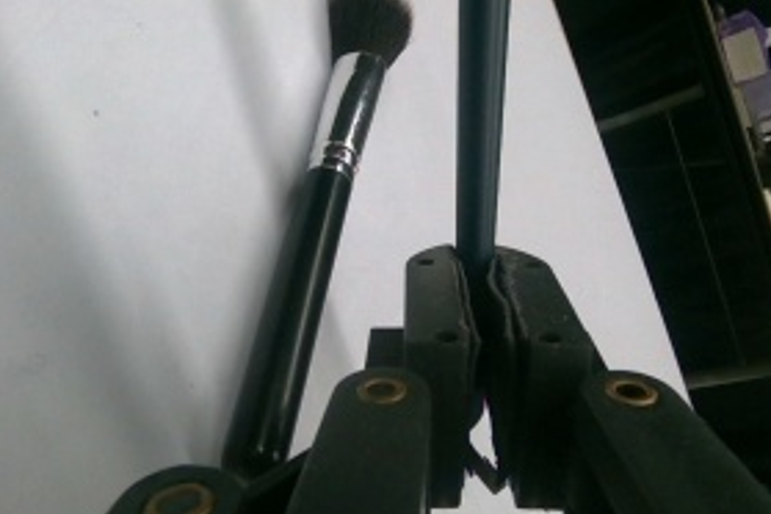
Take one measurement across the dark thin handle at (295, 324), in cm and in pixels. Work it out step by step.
Real size ≈ 1.1 cm
Opposite edges: (263, 316), (316, 330)
Size in pixels = √((316 − 263)² + (330 − 316)²) = 55 px
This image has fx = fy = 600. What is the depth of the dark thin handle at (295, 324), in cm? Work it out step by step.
Depth = focal length × real size / size in pixels = 600 × 1.1 / 55 = 12.0 cm
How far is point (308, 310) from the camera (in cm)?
12.7
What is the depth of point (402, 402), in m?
0.069
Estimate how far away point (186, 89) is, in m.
0.130
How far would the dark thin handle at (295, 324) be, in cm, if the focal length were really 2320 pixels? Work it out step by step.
Depth = focal length × real size / size in pixels = 2320 × 1.1 / 55 = 46.4 cm
